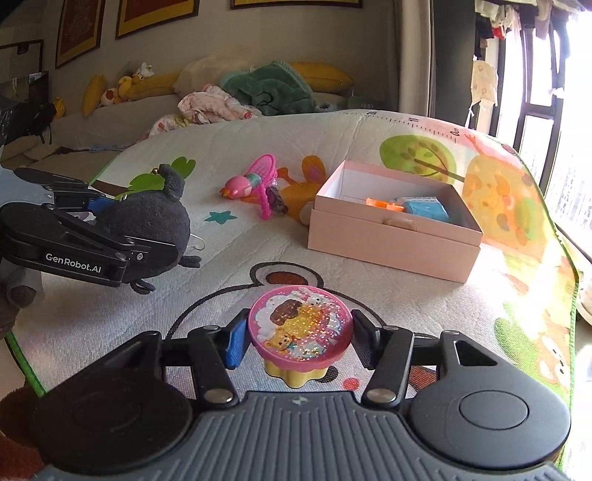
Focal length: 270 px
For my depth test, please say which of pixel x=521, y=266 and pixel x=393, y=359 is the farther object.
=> Pixel x=521, y=266
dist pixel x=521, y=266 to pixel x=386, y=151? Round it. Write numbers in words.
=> Thirty-four centimetres
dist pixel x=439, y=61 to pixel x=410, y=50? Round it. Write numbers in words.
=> Twenty-two centimetres
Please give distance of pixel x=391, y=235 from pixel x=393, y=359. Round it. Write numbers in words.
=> Twenty-three centimetres
